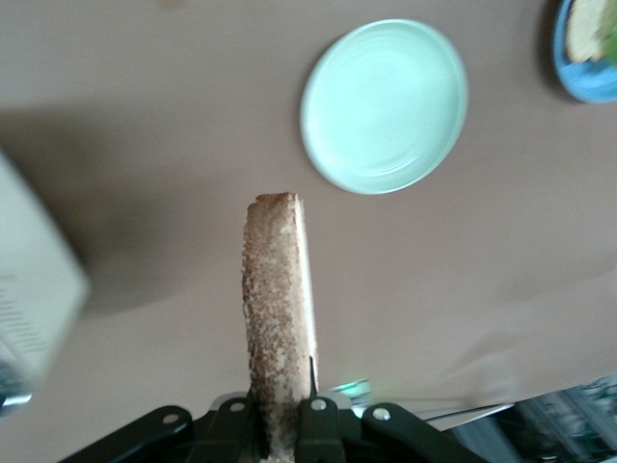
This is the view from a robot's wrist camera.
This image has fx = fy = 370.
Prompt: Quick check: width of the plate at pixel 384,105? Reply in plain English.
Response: Roughly 205 mm.

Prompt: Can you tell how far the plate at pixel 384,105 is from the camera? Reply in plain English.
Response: Around 450 mm.

